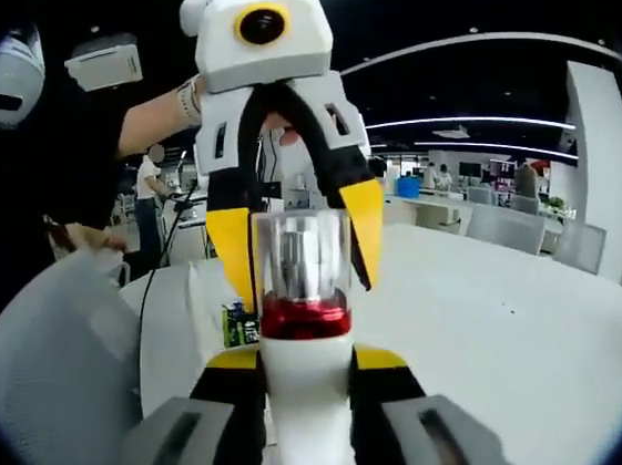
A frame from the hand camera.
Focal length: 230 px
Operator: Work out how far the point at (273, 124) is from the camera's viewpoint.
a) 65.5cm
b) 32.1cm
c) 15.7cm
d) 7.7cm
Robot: c)
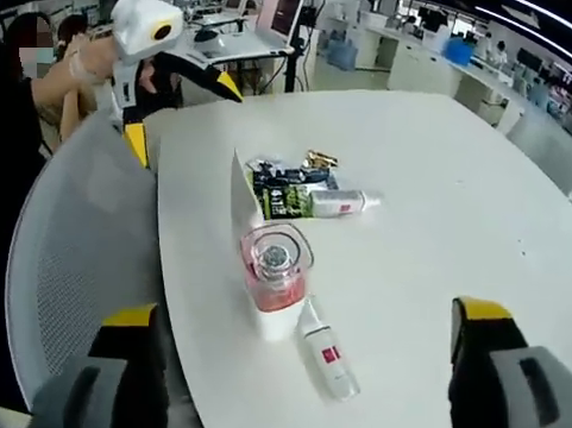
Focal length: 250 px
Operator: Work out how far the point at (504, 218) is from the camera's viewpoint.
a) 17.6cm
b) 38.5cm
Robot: b)
